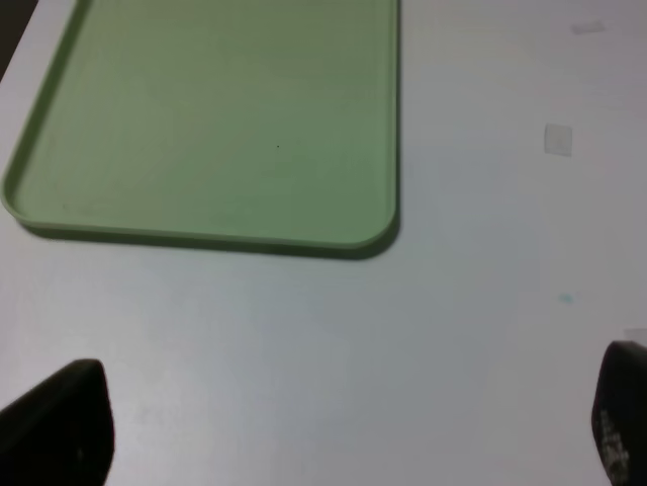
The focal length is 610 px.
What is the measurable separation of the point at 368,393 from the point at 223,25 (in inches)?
12.60

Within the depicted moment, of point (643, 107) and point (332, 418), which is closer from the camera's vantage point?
point (332, 418)

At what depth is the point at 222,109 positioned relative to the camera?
1.505ft

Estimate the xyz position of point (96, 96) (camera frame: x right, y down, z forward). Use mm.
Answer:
(-168, -106, 460)

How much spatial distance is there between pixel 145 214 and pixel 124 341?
88 millimetres

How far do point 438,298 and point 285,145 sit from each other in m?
0.155

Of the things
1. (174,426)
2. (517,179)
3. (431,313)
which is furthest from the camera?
(517,179)

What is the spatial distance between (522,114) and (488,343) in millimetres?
191

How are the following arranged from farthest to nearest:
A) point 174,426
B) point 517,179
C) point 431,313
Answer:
point 517,179 → point 431,313 → point 174,426

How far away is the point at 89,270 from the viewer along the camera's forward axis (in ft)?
1.282

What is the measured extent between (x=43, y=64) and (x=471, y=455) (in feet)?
1.354

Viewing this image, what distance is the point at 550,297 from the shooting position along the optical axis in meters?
0.393

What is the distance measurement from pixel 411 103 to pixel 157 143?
192 millimetres

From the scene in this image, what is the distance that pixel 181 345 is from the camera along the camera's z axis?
14.47 inches

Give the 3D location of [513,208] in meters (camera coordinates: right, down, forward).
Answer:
(0.131, -0.022, 0.426)

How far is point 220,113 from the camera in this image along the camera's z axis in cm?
45.6

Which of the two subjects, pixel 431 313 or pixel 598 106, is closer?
pixel 431 313

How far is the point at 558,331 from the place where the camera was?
1.249 feet

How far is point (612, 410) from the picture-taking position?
10.3 centimetres

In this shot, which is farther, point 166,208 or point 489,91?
point 489,91

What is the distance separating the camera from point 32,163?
42.7 centimetres

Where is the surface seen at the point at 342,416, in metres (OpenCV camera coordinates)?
(0.011, 0.100, 0.349)

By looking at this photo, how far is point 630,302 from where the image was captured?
393 millimetres
